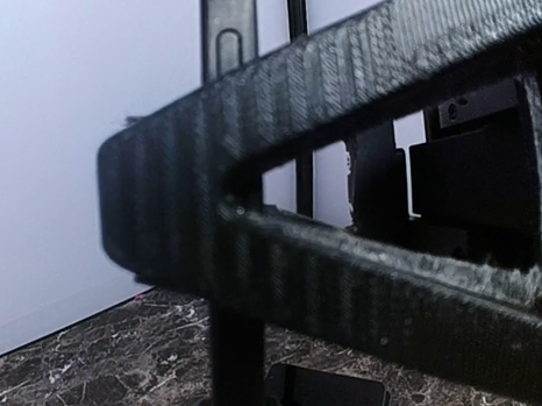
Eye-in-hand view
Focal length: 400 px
Would you say the point at 341,1 or the phone located at 330,397 is farther from the camera?
Answer: The point at 341,1
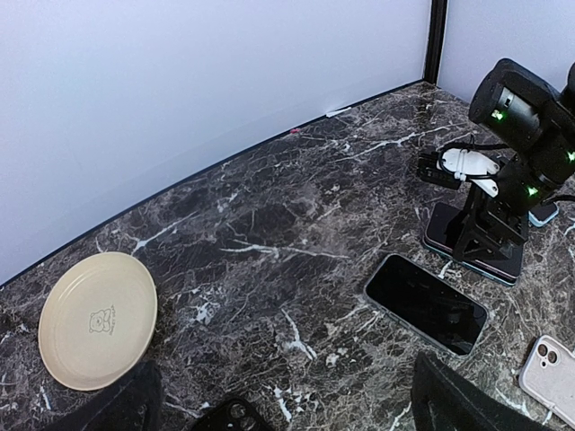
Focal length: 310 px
Would you say the point at 68,296 or the point at 284,21 is farther from the camera?
Answer: The point at 284,21
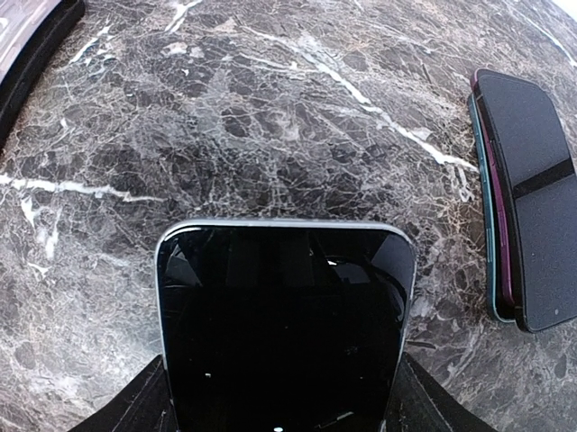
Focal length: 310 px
Would you say the point at 443,412 or the phone located at 285,314 is farther from the camera?
Answer: The phone located at 285,314
